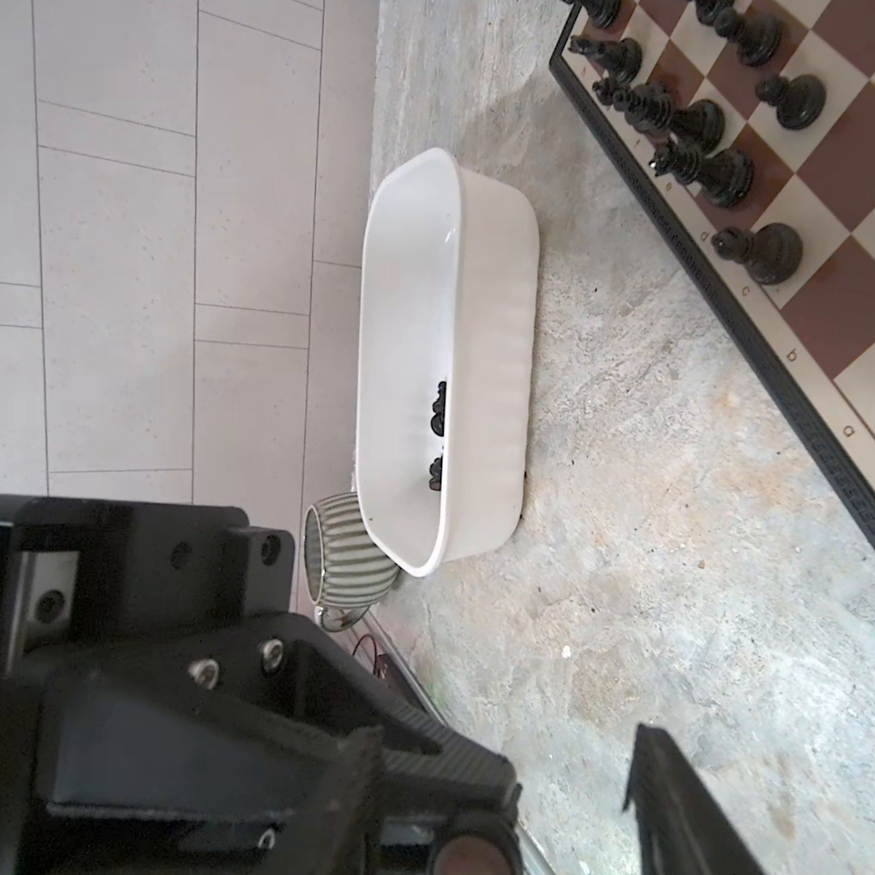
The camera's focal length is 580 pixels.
Suppose both were swapped for identical balls at the same spots. Which ball would appear larger, the striped mug or the black pawn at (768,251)?
a: the black pawn b: the striped mug
a
Dragging both straight at the camera, does the striped mug reach it before the black pawn?
a: no b: yes
a
Shove the striped mug toward the black pawn: does it go right or left in this picture?
a: left b: right
b
Going sideways from the left border of the picture to the striped mug, would the path cross the black pawn's horizontal position?
a: no b: yes
a
